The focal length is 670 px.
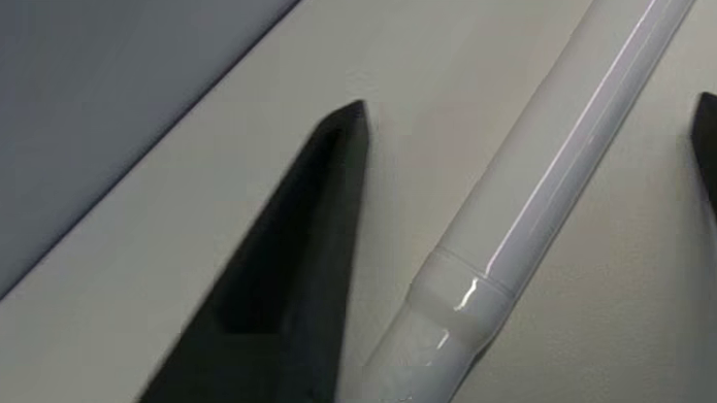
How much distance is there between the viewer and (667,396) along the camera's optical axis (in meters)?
0.110

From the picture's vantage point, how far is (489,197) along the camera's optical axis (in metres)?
0.113

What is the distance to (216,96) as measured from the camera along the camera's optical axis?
0.487 ft

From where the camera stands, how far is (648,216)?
0.120m

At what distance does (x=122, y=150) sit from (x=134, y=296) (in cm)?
2.9

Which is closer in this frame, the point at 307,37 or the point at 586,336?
the point at 586,336

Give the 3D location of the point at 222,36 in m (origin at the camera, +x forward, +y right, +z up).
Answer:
(0.142, -0.027, 0.034)

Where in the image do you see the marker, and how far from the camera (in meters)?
(600,81), 0.113 meters

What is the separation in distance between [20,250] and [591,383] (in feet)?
0.359

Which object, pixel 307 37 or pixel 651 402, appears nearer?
pixel 651 402

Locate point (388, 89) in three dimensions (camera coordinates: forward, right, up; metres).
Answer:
(0.140, 0.007, 0.024)

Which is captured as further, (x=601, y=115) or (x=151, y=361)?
(x=151, y=361)

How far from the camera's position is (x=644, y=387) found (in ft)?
0.367

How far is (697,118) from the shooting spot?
0.117 metres

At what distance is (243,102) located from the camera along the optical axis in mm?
146

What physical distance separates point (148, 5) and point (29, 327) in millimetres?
65

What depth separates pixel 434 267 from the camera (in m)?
0.112
